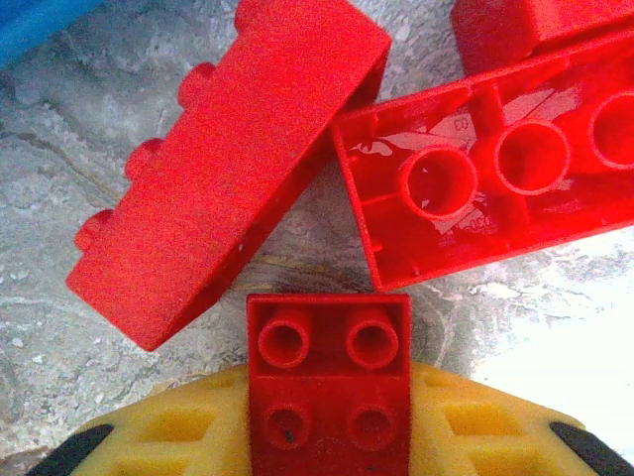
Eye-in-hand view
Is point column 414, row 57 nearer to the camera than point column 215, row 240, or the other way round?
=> point column 215, row 240
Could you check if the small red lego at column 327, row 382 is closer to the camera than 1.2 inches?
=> No
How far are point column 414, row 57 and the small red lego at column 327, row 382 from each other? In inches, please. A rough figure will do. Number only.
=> 3
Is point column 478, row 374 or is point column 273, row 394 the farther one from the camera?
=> point column 478, row 374
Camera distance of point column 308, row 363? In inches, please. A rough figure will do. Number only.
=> 3
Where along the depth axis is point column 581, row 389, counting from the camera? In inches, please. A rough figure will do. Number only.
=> 4
